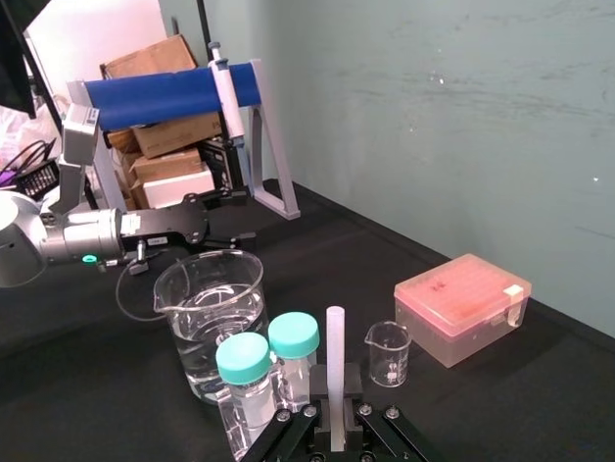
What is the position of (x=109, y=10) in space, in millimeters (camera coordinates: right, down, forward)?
(-1130, -1256, 2207)

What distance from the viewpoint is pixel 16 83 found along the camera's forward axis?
1.058 meters

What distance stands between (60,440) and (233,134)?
0.458 m

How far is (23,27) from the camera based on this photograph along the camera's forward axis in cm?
101.6

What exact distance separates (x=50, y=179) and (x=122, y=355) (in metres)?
1.065

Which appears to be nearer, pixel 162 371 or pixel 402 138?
pixel 162 371

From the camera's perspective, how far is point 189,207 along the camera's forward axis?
0.462 meters

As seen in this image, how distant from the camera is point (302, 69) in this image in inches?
48.12

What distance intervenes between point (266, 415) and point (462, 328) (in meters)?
0.199

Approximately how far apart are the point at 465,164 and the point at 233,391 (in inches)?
28.37

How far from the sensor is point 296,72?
4.123 feet

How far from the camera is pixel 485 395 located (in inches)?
13.30

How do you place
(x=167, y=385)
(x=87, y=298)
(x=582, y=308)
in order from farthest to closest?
(x=582, y=308)
(x=87, y=298)
(x=167, y=385)

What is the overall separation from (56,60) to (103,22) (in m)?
0.341

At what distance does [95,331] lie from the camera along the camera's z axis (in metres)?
0.471

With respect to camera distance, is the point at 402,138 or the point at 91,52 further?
the point at 91,52

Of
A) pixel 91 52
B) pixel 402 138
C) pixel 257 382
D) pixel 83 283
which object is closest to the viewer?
pixel 257 382

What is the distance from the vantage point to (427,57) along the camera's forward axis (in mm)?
804

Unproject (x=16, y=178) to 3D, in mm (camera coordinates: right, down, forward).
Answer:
(-807, -147, 1069)

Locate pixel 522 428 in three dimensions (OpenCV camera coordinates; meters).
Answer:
(0.175, 0.160, 0.307)

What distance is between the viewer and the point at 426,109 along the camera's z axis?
2.787 ft

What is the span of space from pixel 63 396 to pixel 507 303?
452 mm

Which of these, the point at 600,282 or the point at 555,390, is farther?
the point at 600,282
